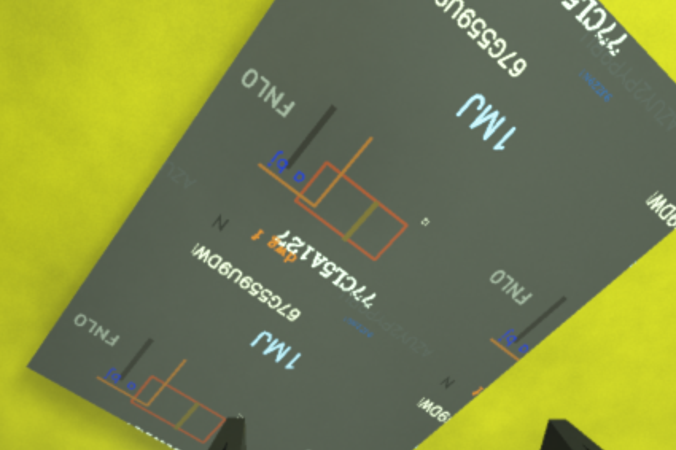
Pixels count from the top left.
Reaching point (x=447, y=59) means the fingers travel three centimetres to the right, eight centimetres up and eight centimetres forward.
The distance between the lens and the book seen at (x=380, y=215) is eighteen centimetres.
In the gripper's camera frame, the direction toward the book seen at (x=380, y=215) is up.
